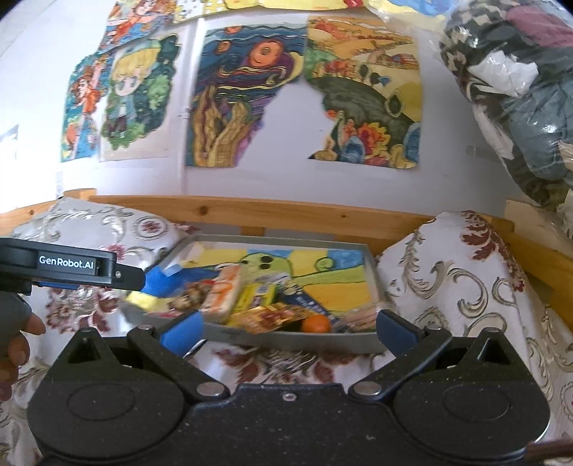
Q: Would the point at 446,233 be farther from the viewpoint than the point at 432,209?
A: No.
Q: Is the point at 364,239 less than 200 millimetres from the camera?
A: No.
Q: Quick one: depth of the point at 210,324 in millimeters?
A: 301 millimetres.
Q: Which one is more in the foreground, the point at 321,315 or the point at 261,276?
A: The point at 321,315.
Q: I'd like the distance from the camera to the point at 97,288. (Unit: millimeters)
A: 343 millimetres.
